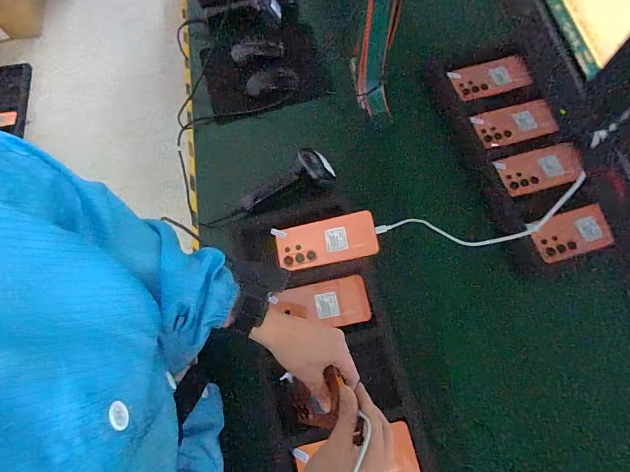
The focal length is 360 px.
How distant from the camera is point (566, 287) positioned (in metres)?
0.587

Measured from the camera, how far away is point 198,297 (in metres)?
0.367

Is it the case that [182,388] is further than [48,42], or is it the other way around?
[48,42]

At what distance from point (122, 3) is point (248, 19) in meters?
1.486

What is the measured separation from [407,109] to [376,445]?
58.6 cm

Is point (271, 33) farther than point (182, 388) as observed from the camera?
Yes

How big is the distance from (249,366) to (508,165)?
0.580 meters

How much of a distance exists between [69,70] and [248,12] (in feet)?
4.677

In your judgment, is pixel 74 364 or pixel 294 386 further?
pixel 294 386

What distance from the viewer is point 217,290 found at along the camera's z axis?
0.379 meters

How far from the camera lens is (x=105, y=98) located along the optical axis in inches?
68.16

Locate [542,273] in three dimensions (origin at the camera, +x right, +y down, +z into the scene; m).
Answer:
(0.385, 0.064, 0.614)

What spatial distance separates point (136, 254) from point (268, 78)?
0.532m

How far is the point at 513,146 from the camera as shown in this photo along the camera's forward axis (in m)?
0.691

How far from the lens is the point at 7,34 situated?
63.00 inches

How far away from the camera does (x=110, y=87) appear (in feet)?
5.687

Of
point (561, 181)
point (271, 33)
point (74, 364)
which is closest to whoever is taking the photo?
point (74, 364)

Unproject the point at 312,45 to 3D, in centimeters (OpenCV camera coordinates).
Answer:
(-0.6, -39.9, 76.0)

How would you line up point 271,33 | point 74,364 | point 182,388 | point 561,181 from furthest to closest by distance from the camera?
point 271,33, point 561,181, point 182,388, point 74,364

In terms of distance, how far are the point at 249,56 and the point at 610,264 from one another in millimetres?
765

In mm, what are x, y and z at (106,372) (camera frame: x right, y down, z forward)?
(-146, 96, 254)

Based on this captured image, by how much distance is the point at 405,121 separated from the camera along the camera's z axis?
0.699 metres

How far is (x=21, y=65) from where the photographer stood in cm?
161.2
